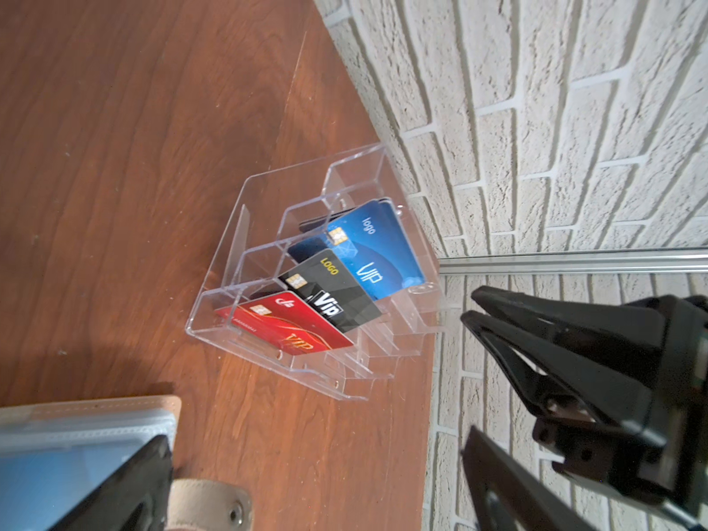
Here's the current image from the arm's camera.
the spot at pixel x=227, y=119 camera range (centimetres):
18
distance between the spot at pixel x=453, y=201 and the spot at pixel x=404, y=125 (centimetres):
20
the spot at pixel x=667, y=475 depth (centimetres):
15
measured depth of the spot at pixel x=654, y=69 (centimetres):
35
